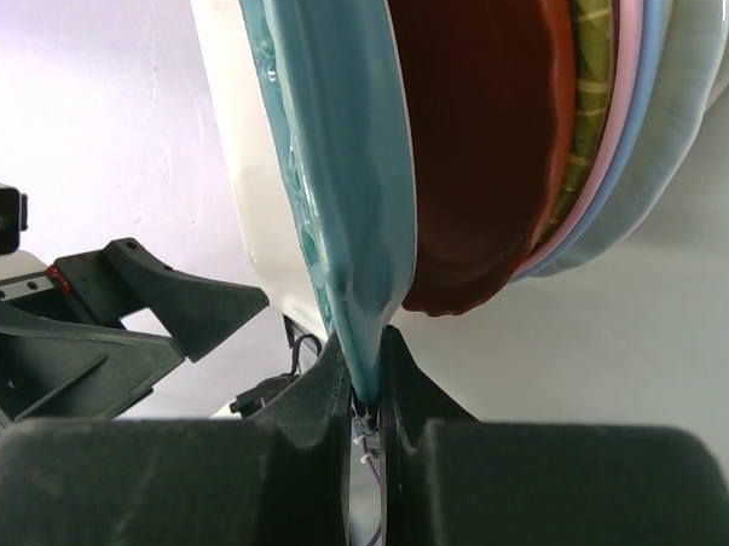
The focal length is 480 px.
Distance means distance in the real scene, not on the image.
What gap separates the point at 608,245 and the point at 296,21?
0.140m

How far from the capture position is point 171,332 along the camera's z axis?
327 millimetres

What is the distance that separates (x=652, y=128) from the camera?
0.452ft

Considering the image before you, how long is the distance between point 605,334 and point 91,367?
249mm

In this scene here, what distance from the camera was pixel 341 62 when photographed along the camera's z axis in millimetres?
77

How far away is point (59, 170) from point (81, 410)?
23.88 inches

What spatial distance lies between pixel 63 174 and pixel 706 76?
30.96 inches

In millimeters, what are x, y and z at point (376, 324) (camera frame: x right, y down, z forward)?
(3, 11, 102)

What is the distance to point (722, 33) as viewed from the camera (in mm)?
121

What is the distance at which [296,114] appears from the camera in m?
0.076

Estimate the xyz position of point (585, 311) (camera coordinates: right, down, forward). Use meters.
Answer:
(0.116, 0.020, 0.247)

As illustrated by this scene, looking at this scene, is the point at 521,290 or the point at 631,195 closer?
the point at 631,195

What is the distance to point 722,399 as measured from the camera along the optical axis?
0.192 metres

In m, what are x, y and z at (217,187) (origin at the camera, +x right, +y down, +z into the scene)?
(-0.244, -0.141, 0.790)

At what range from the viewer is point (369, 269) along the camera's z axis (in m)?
0.095

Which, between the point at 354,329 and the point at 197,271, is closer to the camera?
the point at 354,329

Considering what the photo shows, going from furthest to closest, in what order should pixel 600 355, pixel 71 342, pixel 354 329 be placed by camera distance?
pixel 600 355 > pixel 71 342 > pixel 354 329

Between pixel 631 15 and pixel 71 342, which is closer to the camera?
pixel 631 15

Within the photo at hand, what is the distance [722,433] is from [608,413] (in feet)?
0.190

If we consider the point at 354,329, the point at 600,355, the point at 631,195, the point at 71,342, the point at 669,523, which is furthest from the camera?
the point at 600,355

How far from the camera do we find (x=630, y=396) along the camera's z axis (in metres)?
0.233

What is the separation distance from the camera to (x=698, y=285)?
0.190m

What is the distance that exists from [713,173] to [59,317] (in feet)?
1.111
